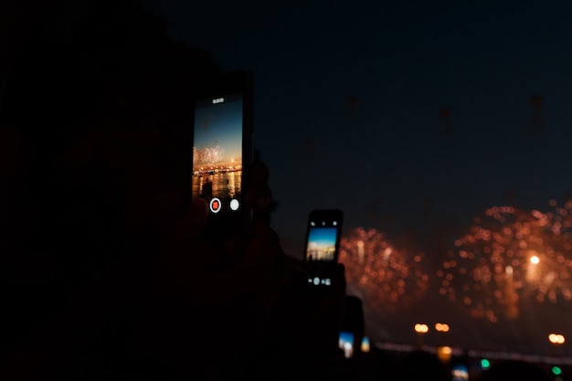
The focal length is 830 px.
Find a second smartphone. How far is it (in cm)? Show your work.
Pixel: (323, 245)
Endpoints: (317, 285), (327, 209)
Size in pixels = sqrt((327 - 317)^2 + (285 - 209)^2) = 77 px
Actual size ≈ 12.8 cm
Distance = focal length * actual size / size in pixels = 830 * 12.8 / 77 = 138.0 cm
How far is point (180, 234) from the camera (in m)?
0.52
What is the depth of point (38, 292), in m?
0.55
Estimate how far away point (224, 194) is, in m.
0.70
